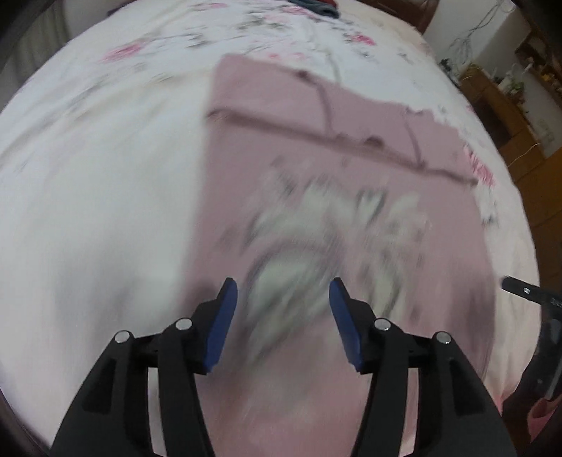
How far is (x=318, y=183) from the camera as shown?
0.211 metres

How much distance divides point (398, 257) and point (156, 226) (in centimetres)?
22.4

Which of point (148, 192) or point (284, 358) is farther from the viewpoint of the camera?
point (148, 192)

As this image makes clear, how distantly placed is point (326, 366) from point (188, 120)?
0.270 metres

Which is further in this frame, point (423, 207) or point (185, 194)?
point (423, 207)

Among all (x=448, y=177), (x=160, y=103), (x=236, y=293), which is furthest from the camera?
(x=448, y=177)

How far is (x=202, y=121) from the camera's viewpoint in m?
0.206

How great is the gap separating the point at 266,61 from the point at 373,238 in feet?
1.107

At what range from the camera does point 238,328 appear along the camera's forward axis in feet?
0.444

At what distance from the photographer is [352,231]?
0.642 feet

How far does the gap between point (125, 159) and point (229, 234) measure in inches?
5.23

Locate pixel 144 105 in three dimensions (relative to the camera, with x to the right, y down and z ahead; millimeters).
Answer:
(-167, -151, 195)

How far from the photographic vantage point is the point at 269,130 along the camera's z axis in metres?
0.226

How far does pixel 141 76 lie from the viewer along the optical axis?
21.2 cm

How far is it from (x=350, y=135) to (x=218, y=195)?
19.3 cm

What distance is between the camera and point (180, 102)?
211 millimetres

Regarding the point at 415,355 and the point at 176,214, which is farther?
the point at 176,214

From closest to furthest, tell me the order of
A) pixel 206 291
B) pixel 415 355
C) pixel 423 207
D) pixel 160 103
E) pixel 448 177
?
pixel 415 355 < pixel 206 291 < pixel 160 103 < pixel 423 207 < pixel 448 177

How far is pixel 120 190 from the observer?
15.0cm

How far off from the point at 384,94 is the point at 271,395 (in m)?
0.507

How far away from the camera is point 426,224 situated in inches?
8.83

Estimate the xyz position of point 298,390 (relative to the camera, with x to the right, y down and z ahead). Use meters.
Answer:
(0.012, 0.119, 0.127)

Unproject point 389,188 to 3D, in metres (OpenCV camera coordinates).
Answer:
(0.130, -0.049, 0.235)
